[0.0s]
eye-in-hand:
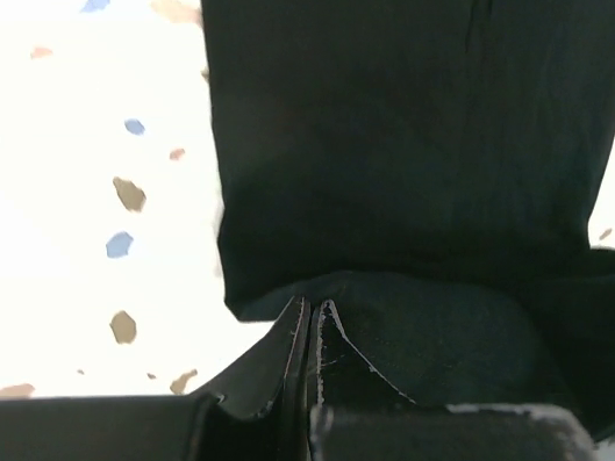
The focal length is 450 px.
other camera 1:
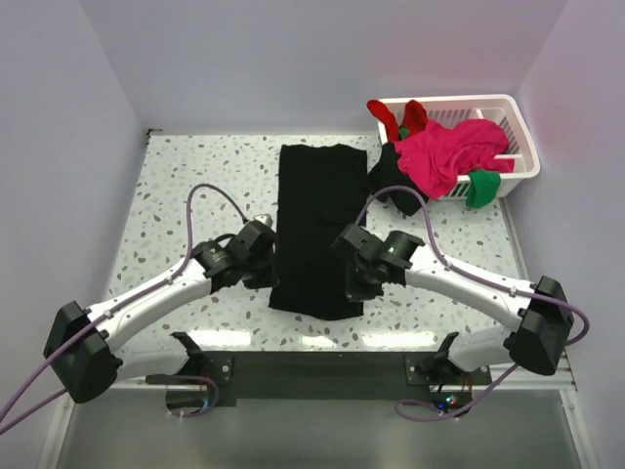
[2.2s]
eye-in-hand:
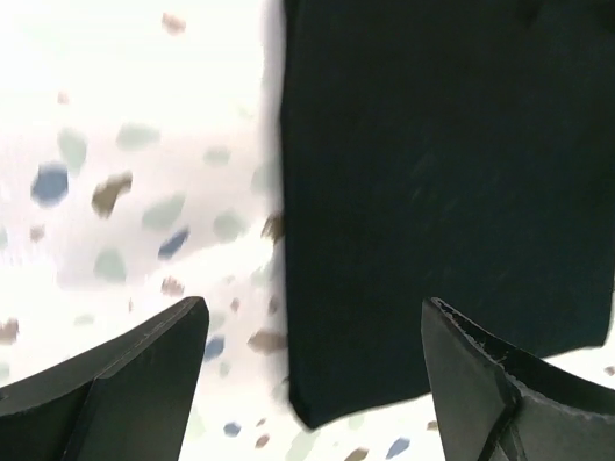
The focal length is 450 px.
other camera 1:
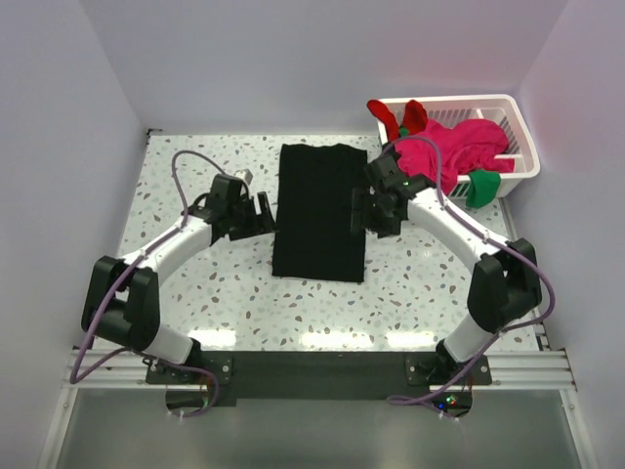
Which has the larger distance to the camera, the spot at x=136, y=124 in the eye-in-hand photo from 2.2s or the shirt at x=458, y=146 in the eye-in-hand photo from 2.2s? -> The shirt at x=458, y=146 in the eye-in-hand photo from 2.2s
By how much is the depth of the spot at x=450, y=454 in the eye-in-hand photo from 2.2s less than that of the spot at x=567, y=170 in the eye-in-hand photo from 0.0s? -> 15.5cm
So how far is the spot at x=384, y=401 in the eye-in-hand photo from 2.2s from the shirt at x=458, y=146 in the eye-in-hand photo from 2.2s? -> ~15.5cm
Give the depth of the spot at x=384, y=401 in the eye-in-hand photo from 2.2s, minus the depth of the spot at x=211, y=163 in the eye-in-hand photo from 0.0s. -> 5.3cm
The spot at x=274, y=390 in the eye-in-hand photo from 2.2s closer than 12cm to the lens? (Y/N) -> N
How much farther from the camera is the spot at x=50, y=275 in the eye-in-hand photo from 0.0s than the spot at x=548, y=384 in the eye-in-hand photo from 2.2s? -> 14.0cm
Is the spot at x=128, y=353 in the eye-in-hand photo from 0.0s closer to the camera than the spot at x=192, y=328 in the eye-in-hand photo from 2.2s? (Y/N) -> N
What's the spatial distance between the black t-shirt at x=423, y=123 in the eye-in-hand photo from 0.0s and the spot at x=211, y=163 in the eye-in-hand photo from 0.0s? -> ~10.9cm
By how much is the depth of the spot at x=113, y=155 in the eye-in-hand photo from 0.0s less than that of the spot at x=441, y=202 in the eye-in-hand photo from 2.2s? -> 4.5cm
